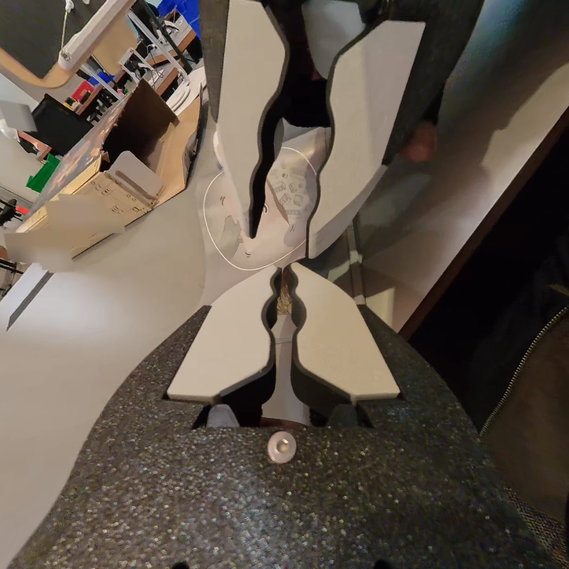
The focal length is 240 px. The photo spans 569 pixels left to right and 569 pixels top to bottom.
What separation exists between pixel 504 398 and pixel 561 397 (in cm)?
3.6

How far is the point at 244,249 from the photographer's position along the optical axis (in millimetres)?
218

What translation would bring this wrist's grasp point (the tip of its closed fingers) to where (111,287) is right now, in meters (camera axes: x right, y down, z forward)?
(-0.235, 0.013, 0.181)

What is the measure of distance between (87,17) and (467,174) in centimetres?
69.2

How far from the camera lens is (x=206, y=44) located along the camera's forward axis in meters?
0.098

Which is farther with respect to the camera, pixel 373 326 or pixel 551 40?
pixel 551 40

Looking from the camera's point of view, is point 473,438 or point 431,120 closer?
point 473,438

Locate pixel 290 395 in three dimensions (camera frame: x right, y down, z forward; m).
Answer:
(0.003, 0.067, 0.144)

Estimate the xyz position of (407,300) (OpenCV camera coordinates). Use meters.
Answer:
(0.069, 0.009, 0.134)

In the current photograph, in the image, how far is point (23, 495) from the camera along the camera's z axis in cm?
23.0

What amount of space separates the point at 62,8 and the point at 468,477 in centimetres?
76.2

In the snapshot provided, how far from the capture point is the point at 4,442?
290 mm

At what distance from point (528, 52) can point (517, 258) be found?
0.189 m

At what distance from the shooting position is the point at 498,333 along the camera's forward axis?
0.797ft

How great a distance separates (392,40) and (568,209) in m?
0.313

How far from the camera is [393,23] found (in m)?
0.078

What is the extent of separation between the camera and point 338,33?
99 mm

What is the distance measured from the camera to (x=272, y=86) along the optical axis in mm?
97

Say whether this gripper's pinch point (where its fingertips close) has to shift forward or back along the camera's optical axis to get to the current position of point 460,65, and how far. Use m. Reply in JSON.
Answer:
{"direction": "forward", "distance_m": 0.041}

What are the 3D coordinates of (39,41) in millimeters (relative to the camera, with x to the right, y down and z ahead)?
(-421, -417, 411)

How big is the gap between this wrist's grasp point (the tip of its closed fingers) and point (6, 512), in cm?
36.5

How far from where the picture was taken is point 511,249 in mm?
270

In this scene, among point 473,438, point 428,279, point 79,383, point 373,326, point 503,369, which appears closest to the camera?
point 473,438

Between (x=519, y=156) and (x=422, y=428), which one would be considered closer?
(x=422, y=428)

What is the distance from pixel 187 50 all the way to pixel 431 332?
7.540ft

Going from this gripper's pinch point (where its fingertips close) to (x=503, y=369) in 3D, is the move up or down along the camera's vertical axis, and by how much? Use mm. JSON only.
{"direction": "down", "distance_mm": 91}

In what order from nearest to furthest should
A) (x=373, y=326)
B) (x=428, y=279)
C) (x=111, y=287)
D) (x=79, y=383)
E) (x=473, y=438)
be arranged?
(x=473, y=438) → (x=373, y=326) → (x=428, y=279) → (x=79, y=383) → (x=111, y=287)
